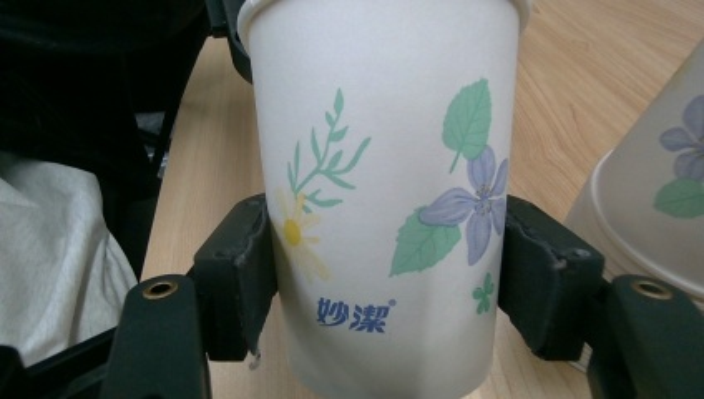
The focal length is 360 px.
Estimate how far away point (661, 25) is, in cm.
34.7
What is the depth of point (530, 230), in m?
0.08
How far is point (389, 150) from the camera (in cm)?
6.4
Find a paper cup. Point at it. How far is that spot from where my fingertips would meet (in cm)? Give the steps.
Where the fingertips would meet: at (379, 220), depth ≈ 11.2 cm
Paper cup: at (384, 75), depth ≈ 6.2 cm
Ahead = object depth - fingertip depth = 6.2 - 11.2 = -5.0 cm
Right of the fingertips ≈ -0.3 cm
Down from the fingertips ≈ -2.8 cm
Distance = sqrt(ahead^2 + right^2 + down^2) = sqrt((-5.0)^2 + (-0.3)^2 + (-2.8)^2) = 5.7 cm
